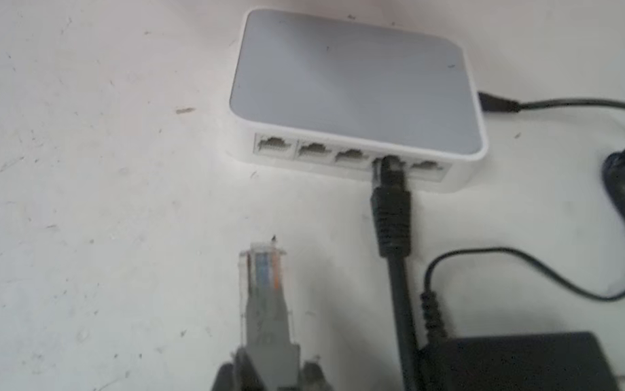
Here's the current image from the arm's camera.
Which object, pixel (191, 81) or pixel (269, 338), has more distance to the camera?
Pixel (191, 81)
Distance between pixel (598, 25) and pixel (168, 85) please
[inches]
9.9 inches
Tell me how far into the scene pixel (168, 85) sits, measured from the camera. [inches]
7.8 inches
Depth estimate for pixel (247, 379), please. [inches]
3.6 inches
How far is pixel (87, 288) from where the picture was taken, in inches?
5.9 inches
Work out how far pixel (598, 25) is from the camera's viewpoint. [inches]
10.9 inches
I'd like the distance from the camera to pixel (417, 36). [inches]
8.2 inches
